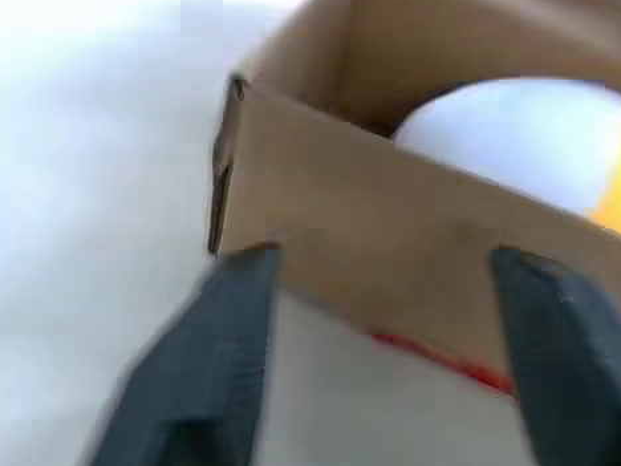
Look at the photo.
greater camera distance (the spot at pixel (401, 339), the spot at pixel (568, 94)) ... The spot at pixel (568, 94).
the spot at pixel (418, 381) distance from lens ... 12.0 centimeters.
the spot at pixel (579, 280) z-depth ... 7.4 centimeters.
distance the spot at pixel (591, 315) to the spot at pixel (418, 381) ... 6.0 centimeters.
